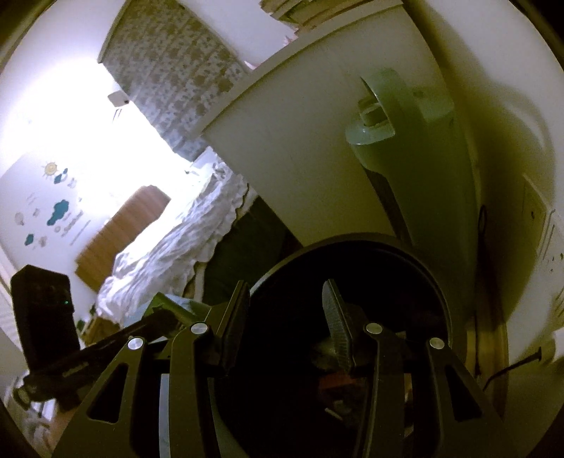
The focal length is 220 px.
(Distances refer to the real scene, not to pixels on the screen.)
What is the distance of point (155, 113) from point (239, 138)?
1.981 m

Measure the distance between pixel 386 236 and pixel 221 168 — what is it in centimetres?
136.9

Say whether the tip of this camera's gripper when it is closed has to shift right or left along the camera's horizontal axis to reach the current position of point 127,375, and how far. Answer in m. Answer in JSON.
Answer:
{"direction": "left", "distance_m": 0.055}

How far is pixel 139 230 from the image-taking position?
86.79 inches

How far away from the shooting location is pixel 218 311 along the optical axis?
98 millimetres

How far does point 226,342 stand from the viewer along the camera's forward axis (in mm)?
79

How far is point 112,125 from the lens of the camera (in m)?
1.818

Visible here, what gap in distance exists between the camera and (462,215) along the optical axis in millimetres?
244

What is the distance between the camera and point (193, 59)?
1246mm

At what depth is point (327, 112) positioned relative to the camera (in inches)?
15.17

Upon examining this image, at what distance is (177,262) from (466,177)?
0.813m

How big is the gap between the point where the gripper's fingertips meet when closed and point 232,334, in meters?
0.049

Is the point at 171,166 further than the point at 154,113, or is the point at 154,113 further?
the point at 171,166

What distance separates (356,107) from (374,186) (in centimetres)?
18.3

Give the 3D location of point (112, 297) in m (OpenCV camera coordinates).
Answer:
(-1.455, 0.525, 1.388)

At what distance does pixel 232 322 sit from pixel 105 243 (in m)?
2.643

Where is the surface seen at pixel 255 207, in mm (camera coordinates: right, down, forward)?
(-125, -127, 965)

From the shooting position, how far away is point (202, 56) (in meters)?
1.221

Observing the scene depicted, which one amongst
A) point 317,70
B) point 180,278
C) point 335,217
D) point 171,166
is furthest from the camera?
point 171,166

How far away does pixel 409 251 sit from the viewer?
0.189m

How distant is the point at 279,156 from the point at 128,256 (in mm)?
2035

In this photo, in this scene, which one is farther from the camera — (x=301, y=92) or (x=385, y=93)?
(x=301, y=92)

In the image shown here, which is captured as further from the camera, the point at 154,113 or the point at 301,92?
the point at 154,113

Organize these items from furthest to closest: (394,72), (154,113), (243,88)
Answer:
(154,113), (243,88), (394,72)

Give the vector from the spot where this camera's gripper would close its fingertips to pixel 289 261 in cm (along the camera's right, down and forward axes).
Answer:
(0.6, -0.3, 16.1)

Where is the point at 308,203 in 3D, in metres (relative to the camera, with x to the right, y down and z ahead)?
(0.066, -0.087, 0.579)

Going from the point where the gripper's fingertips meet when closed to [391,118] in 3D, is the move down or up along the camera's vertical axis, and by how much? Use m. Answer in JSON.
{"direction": "up", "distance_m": 0.160}
